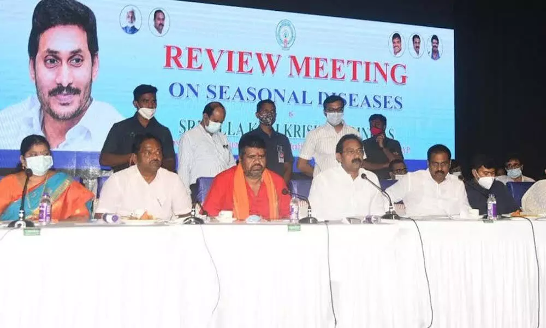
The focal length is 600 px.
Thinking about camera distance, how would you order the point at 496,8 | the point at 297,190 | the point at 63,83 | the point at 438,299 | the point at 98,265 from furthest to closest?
the point at 496,8, the point at 63,83, the point at 297,190, the point at 438,299, the point at 98,265

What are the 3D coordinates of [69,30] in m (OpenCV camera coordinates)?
(-1.86, -1.22, 5.51)

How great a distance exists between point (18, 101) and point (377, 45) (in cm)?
360

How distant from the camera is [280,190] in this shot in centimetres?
384

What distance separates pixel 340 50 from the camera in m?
6.26

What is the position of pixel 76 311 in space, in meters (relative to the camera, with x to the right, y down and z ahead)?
(-0.79, 0.59, 2.41)

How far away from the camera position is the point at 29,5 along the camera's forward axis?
5.39 metres

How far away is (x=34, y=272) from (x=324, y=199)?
189 centimetres

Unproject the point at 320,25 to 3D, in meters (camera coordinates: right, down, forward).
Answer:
(0.49, -1.43, 6.21)

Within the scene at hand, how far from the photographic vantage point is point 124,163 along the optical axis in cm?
473

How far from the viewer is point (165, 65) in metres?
5.73

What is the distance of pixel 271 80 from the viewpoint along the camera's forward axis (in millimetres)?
6016

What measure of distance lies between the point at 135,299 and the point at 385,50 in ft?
15.2

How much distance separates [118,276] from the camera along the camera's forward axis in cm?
248

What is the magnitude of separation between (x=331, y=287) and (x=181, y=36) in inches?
146

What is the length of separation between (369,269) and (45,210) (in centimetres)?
152

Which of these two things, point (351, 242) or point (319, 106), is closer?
point (351, 242)

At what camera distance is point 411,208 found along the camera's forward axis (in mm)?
4160

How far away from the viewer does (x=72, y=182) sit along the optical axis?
11.1 ft

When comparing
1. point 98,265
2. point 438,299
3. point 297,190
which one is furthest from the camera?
point 297,190

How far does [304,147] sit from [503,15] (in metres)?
3.57

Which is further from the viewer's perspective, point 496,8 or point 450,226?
point 496,8

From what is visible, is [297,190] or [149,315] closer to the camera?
[149,315]
